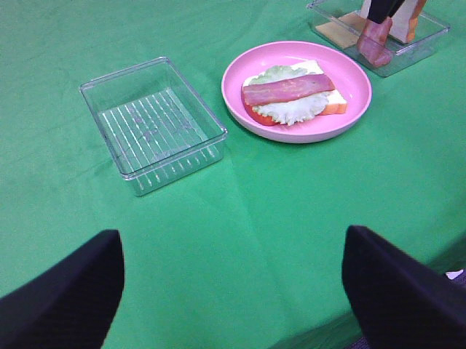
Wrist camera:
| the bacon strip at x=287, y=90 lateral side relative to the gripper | right |
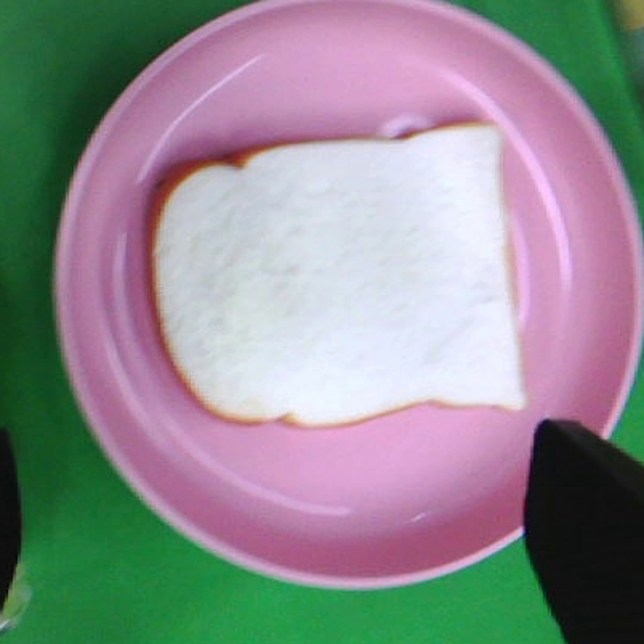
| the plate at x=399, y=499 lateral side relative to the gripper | right |
